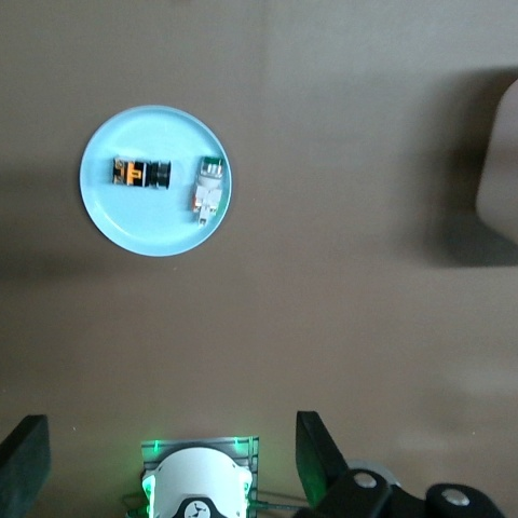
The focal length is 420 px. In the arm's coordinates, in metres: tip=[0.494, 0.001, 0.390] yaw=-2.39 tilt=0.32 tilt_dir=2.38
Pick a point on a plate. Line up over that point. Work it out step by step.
Plate: pixel (134, 222)
Where the gripper would land: (186, 187)
Error right in the image ~ -0.069 m
Error up in the image ~ -0.045 m
Image right, in the arm's axes = (cos(yaw), sin(yaw)) = (cos(-2.39), sin(-2.39)) = (-0.731, -0.683)
Image up, in the arm's axes = (-sin(yaw), cos(yaw)) = (0.683, -0.731)
Move = error right * image right + error up * image up = -0.069 * (-0.731, -0.683) + (-0.045) * (0.683, -0.731) = (0.020, 0.080) m
Goal = tip + move = (0.494, 0.001) + (0.020, 0.080) = (0.514, 0.081) m
Length of the move = sqrt(0.020**2 + 0.080**2) = 0.082 m
Lined up before the move (within 0.02 m)? 0.082 >= 0.02, so no
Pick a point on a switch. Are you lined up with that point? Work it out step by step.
Switch: pixel (141, 173)
Where the gripper would land: (186, 187)
Error right in the image ~ -0.051 m
Error up in the image ~ 0.024 m
Image right, in the arm's axes = (cos(yaw), sin(yaw)) = (cos(-2.39), sin(-2.39)) = (-0.731, -0.683)
Image up, in the arm's axes = (-sin(yaw), cos(yaw)) = (0.683, -0.731)
Move = error right * image right + error up * image up = -0.051 * (-0.731, -0.683) + 0.024 * (0.683, -0.731) = (0.054, 0.017) m
Goal = tip + move = (0.494, 0.001) + (0.054, 0.017) = (0.548, 0.018) m
Length of the move = sqrt(0.054**2 + 0.017**2) = 0.057 m
Lined up (within 0.02 m)? 0.057 >= 0.02, so no
